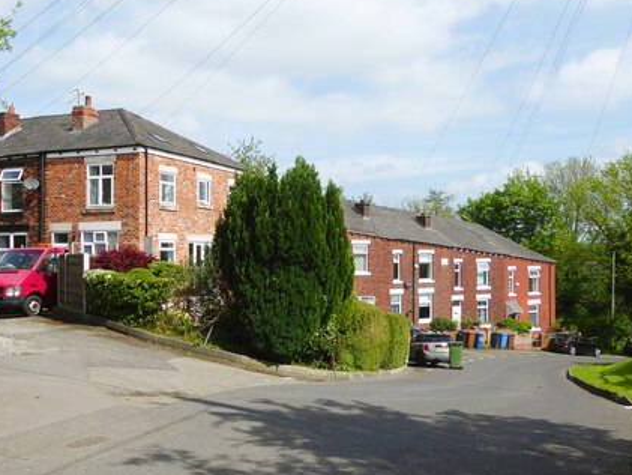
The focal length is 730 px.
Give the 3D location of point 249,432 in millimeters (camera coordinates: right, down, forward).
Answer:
(-813, 2388, 8844)

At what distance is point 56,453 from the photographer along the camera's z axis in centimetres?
739

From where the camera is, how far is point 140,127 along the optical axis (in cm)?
3015

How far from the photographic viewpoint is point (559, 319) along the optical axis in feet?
232

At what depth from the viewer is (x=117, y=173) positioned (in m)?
27.8

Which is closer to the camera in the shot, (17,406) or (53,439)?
(53,439)

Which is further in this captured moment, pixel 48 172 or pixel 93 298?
pixel 48 172

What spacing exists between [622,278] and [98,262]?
52.5 metres

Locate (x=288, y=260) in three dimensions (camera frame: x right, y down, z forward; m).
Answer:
(-0.68, 0.58, 18.07)

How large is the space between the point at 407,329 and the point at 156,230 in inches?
407

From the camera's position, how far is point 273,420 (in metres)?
9.82

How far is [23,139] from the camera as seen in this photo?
31.1 metres

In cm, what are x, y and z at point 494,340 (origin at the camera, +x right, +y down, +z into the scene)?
(1294, 749, 5344)

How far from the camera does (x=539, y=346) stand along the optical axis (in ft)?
195

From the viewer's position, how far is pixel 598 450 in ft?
29.3

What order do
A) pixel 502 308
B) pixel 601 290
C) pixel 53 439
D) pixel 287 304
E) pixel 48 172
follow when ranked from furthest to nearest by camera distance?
pixel 601 290 > pixel 502 308 > pixel 48 172 > pixel 287 304 > pixel 53 439

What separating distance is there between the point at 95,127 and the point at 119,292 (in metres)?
12.9

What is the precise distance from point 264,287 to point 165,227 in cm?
1162

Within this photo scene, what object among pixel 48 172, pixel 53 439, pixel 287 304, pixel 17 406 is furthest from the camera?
pixel 48 172

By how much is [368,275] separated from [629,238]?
28.0 metres

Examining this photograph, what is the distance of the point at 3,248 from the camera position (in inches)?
1178

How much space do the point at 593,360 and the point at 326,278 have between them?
34449mm

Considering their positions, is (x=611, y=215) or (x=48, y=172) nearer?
(x=48, y=172)
